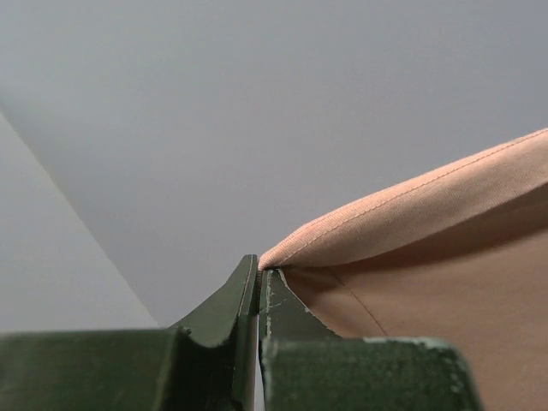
<question>Say whether pixel (220, 134) is located less than 400 mm from the camera that shot this.
a: No
b: Yes</question>
<answer>a</answer>
<question>Is pixel (339, 114) less than 1000 mm from the camera?
a: No
b: Yes</question>
<answer>b</answer>
<question>In this picture, how far from the camera is pixel (188, 186)?
a: 600 mm
b: 420 mm
c: 294 mm
d: 206 mm</question>
<answer>a</answer>
